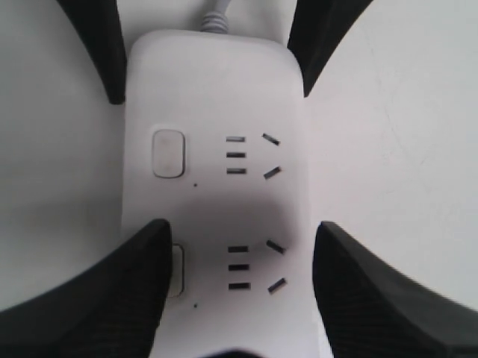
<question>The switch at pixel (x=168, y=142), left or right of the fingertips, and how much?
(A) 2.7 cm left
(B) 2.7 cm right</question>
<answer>(A) 2.7 cm left</answer>
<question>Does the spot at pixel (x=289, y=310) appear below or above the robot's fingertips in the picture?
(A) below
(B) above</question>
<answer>(A) below</answer>
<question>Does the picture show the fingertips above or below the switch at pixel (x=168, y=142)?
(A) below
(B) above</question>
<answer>(A) below</answer>
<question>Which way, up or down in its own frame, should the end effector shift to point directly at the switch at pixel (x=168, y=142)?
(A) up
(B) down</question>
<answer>(A) up</answer>
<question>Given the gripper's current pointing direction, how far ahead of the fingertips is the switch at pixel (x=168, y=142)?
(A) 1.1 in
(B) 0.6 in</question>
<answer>(A) 1.1 in</answer>
